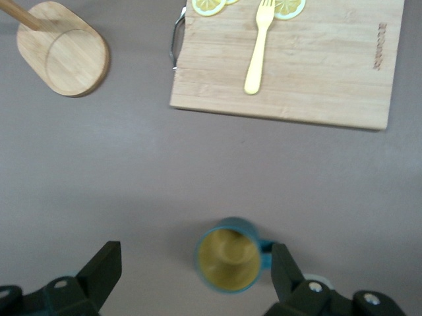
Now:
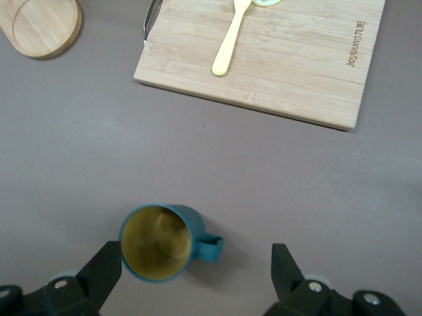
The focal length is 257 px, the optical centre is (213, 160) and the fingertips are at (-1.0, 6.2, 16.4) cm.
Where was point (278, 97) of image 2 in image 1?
[310, 108]
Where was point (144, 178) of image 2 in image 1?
[194, 195]
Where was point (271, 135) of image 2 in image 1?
[308, 143]
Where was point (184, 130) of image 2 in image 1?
[226, 148]
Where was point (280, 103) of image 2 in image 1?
[313, 114]
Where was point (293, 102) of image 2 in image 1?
[325, 111]
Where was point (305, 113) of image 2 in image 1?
[338, 121]
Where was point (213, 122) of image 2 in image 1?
[251, 137]
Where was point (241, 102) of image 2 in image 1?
[276, 117]
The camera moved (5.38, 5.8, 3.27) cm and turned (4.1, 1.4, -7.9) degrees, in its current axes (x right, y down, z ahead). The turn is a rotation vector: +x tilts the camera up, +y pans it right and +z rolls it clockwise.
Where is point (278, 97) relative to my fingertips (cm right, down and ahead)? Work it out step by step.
Match in image 1: (310, 108)
Lens distortion: small
With the camera's turn undone = (310, 108) rotated by (-4.1, -1.4, 7.9) degrees = (307, 140)
Disparity in y = 140 - 97 = 43 px
Pixels from centre = 140 - 160 = -20 px
Depth = (focal length · move down - pixels from centre · move ahead) / disparity = (257 · 5.8 - (-20) · 3.27) / 43 = (1490.6 - (-65.4)) / 43 = 1556 / 43 = 36.2 cm
Right of the camera ≈ 9.3 cm
Down from the camera ≈ -9.1 cm
Offset = (right, down, depth) - fingertips = (9.3, -9.1, 36.2) - (-1.0, 6.2, 16.4) = (10.3, -15.3, 19.8) cm
Would closing now pinch that exact spot? no
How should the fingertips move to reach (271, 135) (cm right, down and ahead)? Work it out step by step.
Match in image 1: (308, 143)
Lens distortion: small
With the camera's turn undone = (308, 143) rotated by (-4.1, -1.4, 7.9) degrees = (301, 174)
Disparity in y = 174 - 135 = 39 px
Pixels from centre = 174 - 160 = 14 px
Depth = (focal length · move down - pixels from centre · move ahead) / disparity = (257 · 5.8 - 14 · 3.27) / 39 = (1490.6 - 45.78) / 39 = 1444.82 / 39 = 37.0 cm
Right of the camera ≈ 8.5 cm
Down from the camera ≈ -3.7 cm
Offset = (right, down, depth) - fingertips = (8.5, -3.7, 37.0) - (-1.0, 6.2, 16.4) = (9.5, -9.9, 20.6) cm
Would closing now pinch that exact spot? no
